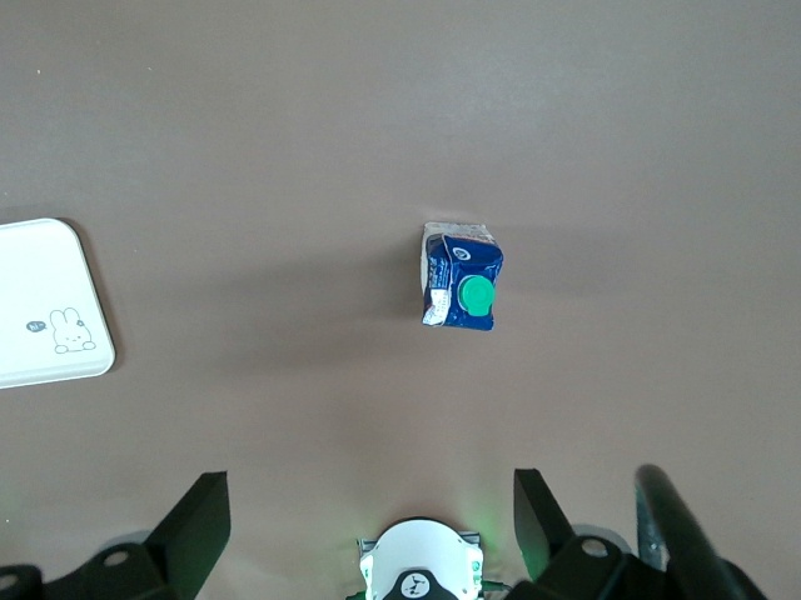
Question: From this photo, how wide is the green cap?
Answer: ~0.032 m

